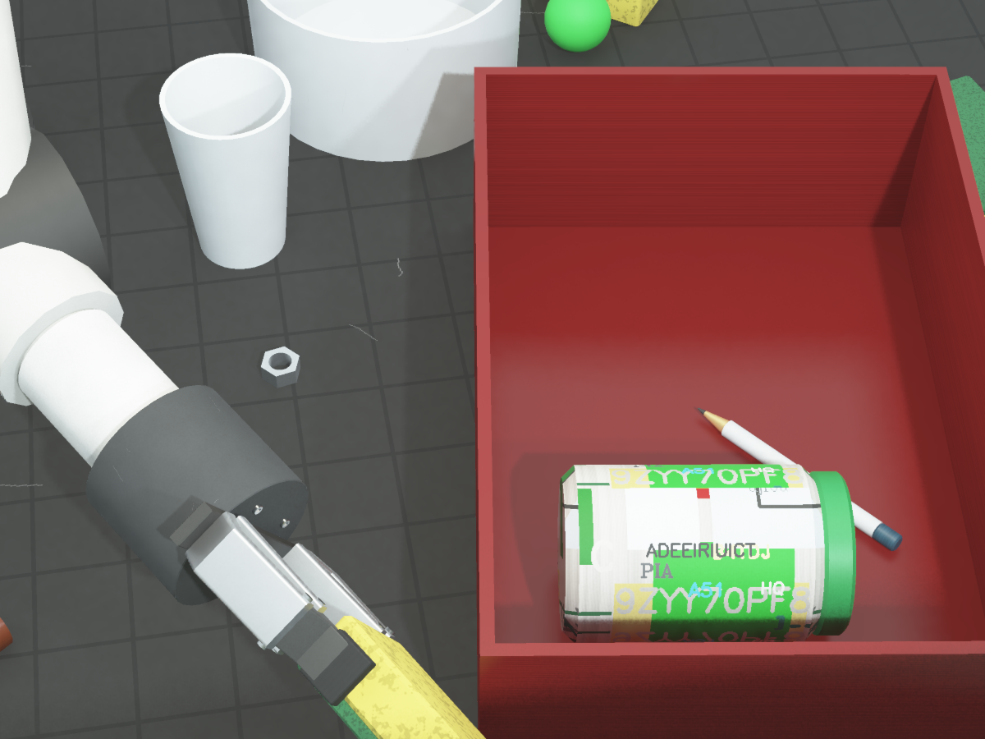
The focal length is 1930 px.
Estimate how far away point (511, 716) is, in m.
0.846
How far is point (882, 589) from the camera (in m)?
0.976
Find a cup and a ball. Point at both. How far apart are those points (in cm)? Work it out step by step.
Cup: at (235, 166), depth: about 105.1 cm
Ball: at (577, 23), depth: about 122.4 cm
Difference in the image plane: about 22.2 cm
Depth difference = 122.4 - 105.1 = 17.3 cm
Total distance = sqrt(difference in the image plane^2 + depth difference^2) = sqrt(22.2^2 + 17.3^2) = 28.1 cm
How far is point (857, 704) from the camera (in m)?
0.843
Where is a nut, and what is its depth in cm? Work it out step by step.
Position in the image: (278, 360)
Opposite edges: (261, 369), (300, 364)
Apparent size = sqrt((300 - 261)^2 + (369 - 364)^2) = 39 px
True size: about 2.1 cm
Distance = focal length * true size / apparent size = 1930 * 2.1 / 39 = 103.9 cm
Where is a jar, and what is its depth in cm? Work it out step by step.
Position in the image: (704, 553)
Opposite edges: (557, 554), (855, 552)
Apparent size = sqrt((855 - 557)^2 + (554 - 552)^2) = 298 px
True size: about 13.9 cm
Distance = focal length * true size / apparent size = 1930 * 13.9 / 298 = 90.0 cm
